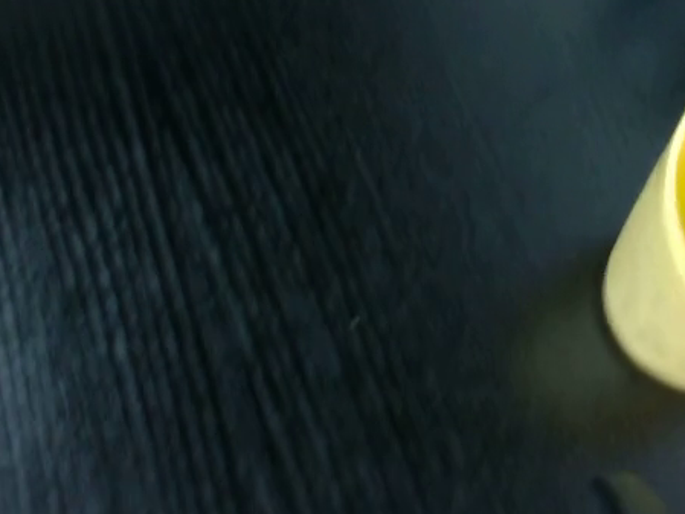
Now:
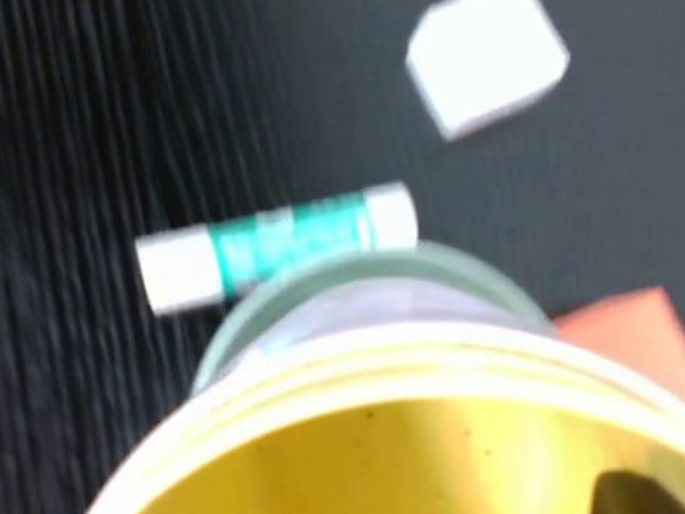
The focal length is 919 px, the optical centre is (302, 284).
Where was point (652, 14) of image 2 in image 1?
out of view
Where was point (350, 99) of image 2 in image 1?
out of view
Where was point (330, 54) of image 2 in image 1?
out of view
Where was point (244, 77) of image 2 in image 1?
out of view
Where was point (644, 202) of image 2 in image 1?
out of view
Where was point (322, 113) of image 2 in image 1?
out of view
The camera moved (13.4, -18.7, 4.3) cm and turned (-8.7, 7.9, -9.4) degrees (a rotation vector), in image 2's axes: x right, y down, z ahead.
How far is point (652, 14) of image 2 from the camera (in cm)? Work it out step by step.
Same point in image 1: out of view, so can't triangulate
Depth ≈ 31.7 cm
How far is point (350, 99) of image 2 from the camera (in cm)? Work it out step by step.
Same point in image 1: out of view, so can't triangulate
Depth ≈ 29.0 cm
